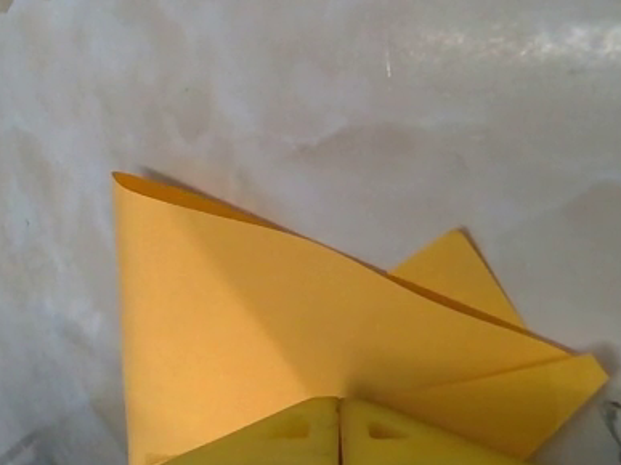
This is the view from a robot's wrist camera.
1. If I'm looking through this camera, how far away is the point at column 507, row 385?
Approximately 7.2 cm.
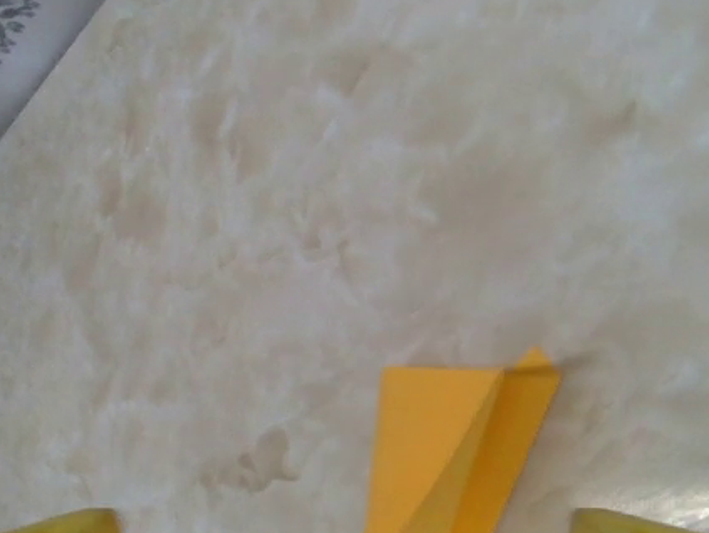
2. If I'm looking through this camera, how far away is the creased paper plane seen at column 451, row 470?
Approximately 22.3 cm.
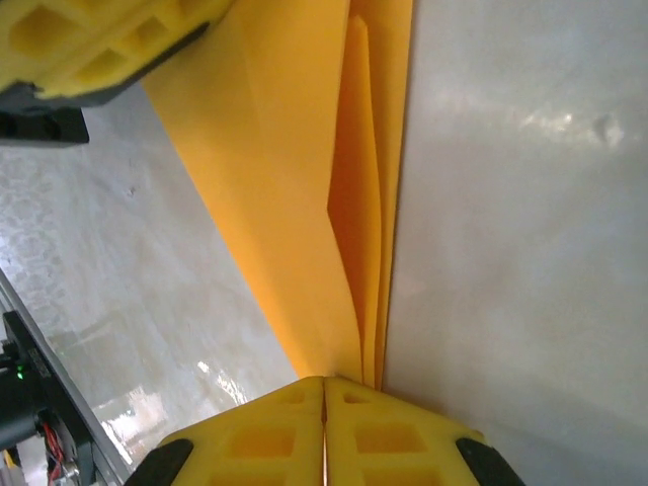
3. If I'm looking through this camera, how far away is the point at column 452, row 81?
Approximately 6.0 cm.
